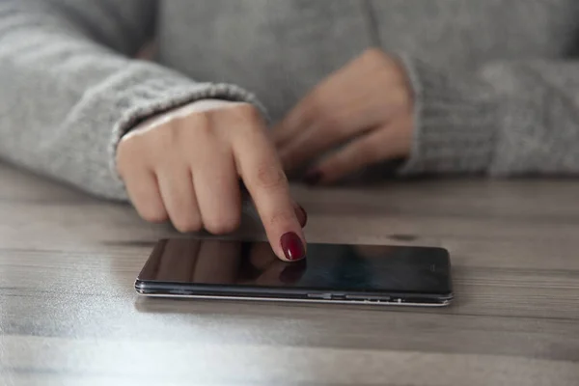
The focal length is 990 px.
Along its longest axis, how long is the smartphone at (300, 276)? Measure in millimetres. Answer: Around 150 mm, longest side.
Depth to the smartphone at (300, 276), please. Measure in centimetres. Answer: About 48.1 cm from the camera.
